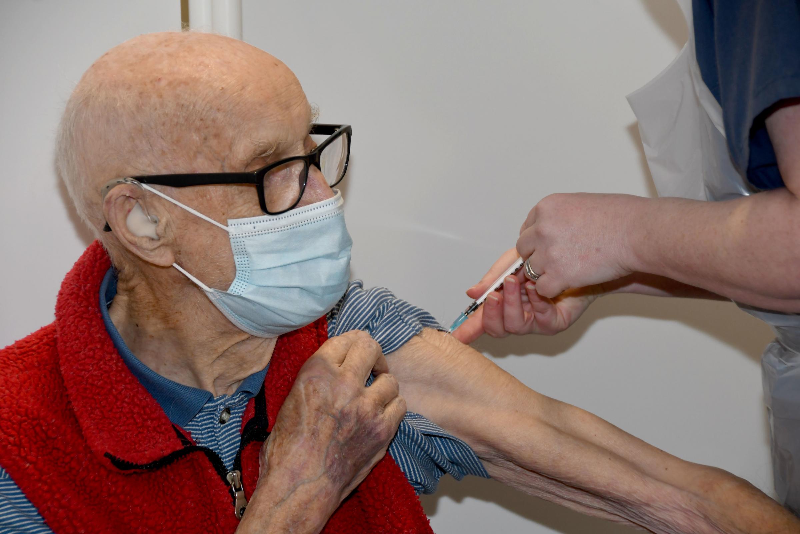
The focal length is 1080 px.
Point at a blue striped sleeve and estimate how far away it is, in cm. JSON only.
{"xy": [414, 429], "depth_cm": 84.2}
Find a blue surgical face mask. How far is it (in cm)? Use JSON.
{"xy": [283, 267], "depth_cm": 77.3}
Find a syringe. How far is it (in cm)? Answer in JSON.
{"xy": [486, 294], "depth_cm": 93.0}
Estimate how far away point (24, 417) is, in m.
0.746
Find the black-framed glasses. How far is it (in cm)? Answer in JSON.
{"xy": [278, 174], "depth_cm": 76.9}
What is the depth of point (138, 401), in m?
0.775
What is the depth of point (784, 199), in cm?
67.7
